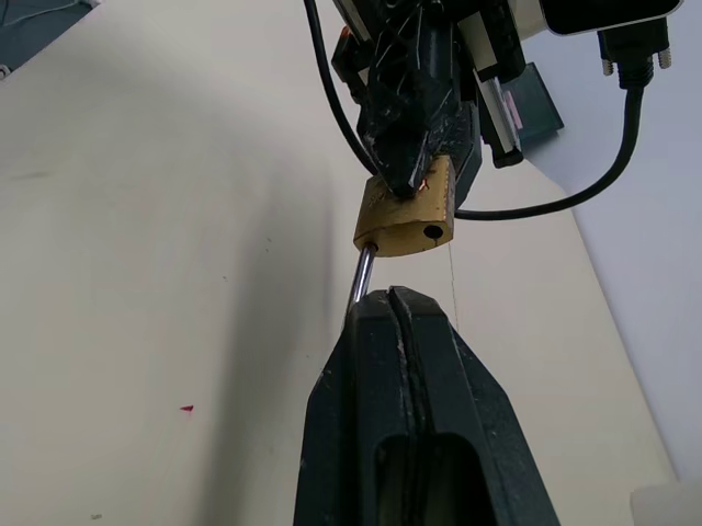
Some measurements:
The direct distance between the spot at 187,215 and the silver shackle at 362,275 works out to 0.169 m.
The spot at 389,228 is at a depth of 0.111 m.
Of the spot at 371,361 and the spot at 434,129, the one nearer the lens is the spot at 371,361.
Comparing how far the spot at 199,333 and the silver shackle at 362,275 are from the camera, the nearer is the silver shackle at 362,275.
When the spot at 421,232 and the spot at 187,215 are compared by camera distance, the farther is the spot at 187,215.
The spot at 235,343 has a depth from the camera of 0.231 m.
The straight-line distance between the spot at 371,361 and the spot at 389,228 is 0.051 m.
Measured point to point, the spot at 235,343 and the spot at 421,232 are 0.154 m apart.
